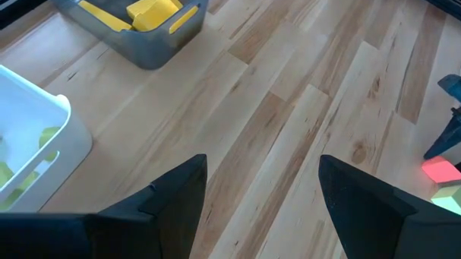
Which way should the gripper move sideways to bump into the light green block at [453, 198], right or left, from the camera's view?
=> right
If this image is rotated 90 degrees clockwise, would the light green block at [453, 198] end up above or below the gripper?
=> below
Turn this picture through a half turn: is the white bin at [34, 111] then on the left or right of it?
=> right
